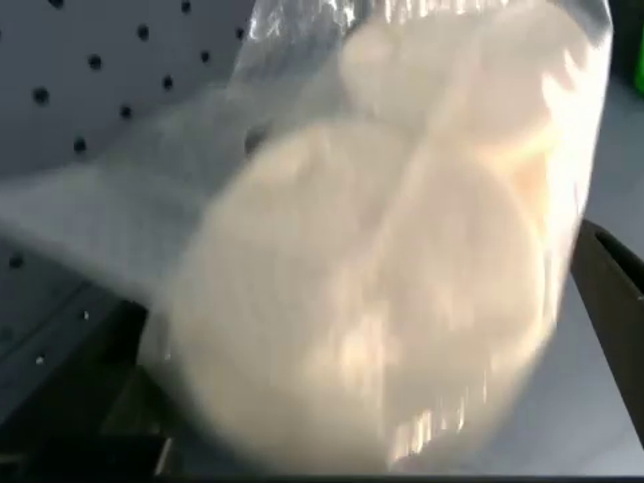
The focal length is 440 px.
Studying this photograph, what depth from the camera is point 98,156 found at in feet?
0.722

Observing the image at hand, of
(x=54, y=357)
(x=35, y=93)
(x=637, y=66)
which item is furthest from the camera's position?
(x=637, y=66)

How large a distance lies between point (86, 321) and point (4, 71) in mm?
125

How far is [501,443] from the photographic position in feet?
0.683

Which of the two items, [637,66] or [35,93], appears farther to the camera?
[637,66]

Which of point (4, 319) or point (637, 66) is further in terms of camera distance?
point (637, 66)

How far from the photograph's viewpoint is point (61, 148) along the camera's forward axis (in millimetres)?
204

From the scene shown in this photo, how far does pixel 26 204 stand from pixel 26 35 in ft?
0.217

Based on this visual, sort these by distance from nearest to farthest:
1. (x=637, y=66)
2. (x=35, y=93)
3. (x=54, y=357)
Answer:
(x=35, y=93), (x=54, y=357), (x=637, y=66)

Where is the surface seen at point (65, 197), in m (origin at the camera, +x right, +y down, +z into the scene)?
(-0.112, -0.019, 0.206)

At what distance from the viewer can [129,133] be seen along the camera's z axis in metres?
0.228

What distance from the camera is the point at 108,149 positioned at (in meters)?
0.222

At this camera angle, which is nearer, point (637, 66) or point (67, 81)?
point (67, 81)

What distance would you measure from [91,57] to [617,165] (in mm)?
323

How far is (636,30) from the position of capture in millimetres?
351

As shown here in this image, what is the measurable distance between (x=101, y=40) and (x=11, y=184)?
0.233 feet

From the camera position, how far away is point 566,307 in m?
0.240

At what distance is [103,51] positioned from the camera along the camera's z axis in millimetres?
204

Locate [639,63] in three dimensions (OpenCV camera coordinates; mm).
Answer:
(249, -140, 329)

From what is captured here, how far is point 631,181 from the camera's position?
28.6 centimetres

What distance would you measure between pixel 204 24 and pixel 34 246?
13.4 cm

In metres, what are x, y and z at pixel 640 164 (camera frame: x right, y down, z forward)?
(0.224, -0.054, 0.293)

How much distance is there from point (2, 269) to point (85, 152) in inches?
2.39
